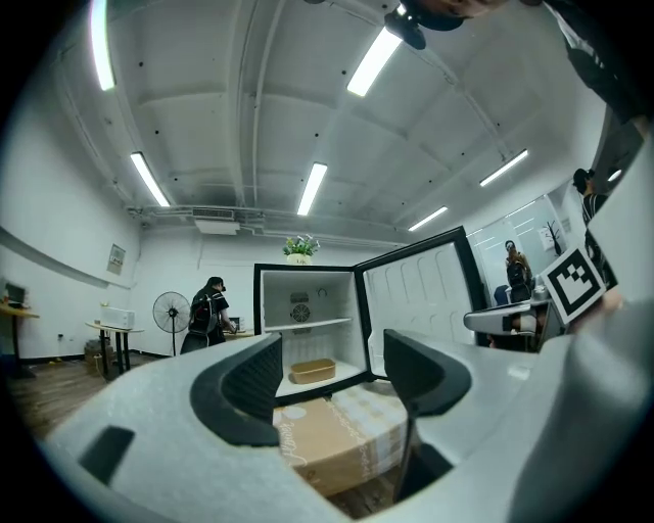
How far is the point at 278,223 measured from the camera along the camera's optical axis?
354.5 cm

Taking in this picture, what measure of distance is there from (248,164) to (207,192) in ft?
3.854

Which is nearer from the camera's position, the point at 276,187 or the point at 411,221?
the point at 276,187

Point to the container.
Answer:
(312, 370)

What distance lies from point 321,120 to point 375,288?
261.4 cm

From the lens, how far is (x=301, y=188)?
3181 millimetres

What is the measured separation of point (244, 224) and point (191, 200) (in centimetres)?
141.0

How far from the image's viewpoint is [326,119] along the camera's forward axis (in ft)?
6.090

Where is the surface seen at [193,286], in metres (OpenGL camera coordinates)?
(-3.056, -0.592, -2.779)

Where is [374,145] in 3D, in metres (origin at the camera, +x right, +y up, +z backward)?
(0.818, 2.104, -2.380)

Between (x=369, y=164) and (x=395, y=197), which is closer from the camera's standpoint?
(x=369, y=164)

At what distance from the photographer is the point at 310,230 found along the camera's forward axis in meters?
3.825

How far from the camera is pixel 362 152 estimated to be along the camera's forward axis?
252.6cm

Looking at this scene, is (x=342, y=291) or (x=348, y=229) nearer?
(x=342, y=291)

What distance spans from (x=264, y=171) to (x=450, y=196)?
4940 millimetres

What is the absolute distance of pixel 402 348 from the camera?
2.66 inches

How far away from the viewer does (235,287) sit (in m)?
3.114

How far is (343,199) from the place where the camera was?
3751 mm
